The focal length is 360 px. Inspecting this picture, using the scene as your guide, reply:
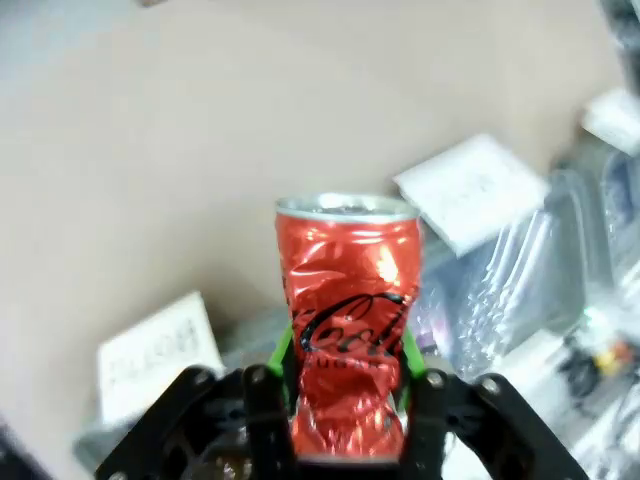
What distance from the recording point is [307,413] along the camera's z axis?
12.3cm

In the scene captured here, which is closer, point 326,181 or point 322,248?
point 322,248

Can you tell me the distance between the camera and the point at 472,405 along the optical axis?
0.340 feet

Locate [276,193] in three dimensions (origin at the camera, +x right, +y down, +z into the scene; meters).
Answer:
(-0.042, -0.055, 0.294)

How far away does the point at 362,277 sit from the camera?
11.8 cm

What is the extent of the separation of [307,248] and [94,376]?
0.250m

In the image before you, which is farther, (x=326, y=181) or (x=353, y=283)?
(x=326, y=181)

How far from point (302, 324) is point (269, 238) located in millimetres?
184

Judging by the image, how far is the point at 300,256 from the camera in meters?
0.119

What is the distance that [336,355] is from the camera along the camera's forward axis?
4.75 inches

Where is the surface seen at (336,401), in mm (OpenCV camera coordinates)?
(3, 50, 122)

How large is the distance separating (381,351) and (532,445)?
0.060m

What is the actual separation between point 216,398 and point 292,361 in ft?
0.104

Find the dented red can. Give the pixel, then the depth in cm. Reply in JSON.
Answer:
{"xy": [351, 320], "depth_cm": 12.0}

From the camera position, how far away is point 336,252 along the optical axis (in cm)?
11.7

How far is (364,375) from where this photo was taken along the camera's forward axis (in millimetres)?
121

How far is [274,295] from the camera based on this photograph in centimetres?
30.3
